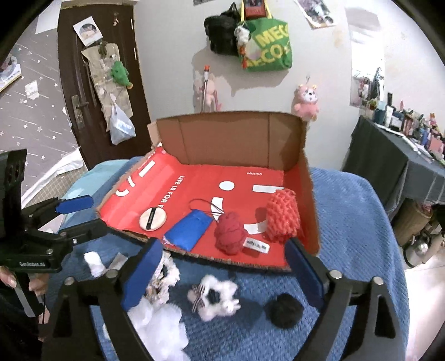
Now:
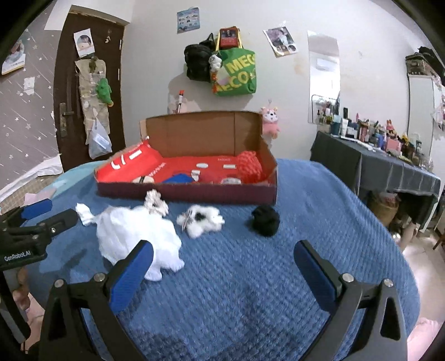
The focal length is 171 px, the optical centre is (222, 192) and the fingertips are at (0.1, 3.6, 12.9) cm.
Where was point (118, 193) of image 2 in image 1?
[126, 234]
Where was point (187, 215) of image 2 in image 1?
[199, 291]
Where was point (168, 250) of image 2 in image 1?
[171, 353]
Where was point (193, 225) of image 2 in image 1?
[205, 309]
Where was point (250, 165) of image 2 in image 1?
[284, 219]
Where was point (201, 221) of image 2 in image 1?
[213, 306]
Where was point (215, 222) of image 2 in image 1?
[229, 308]
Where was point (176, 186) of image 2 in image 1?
[186, 254]
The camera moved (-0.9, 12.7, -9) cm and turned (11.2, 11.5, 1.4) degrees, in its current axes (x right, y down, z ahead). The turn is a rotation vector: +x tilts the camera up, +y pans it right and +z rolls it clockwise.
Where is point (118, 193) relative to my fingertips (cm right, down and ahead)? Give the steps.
In image 1: (126, 234)
Lens distortion: too large to triangulate
Depth ≈ 29.0 cm
Right of the camera ≈ -20.6 cm
Down from the camera ≈ 0.1 cm
From the fingertips = (right, down, depth) - fingertips = (-20.6, 0.1, 29.0) - (0.1, 3.6, 12.9) = (-20.7, -3.5, 16.1) cm
Would closing now pinch that exact spot? no
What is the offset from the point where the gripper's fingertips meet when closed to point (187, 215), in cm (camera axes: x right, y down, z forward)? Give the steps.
In image 1: (199, 291)
Lens distortion: too large to triangulate
Depth ≈ 23.7 cm
Right of the camera = (x - centre x) × depth / focal length = (187 - 222) × 23.7 / 171 = -4.9 cm
Down from the camera = (y - centre y) × depth / focal length = (215 - 192) × 23.7 / 171 = 3.2 cm
From the fingertips = (right, down, depth) - fingertips = (-4.9, 3.2, 23.7) - (0.1, 3.6, 12.9) = (-5.0, -0.4, 10.8) cm
Would closing now pinch that exact spot? no
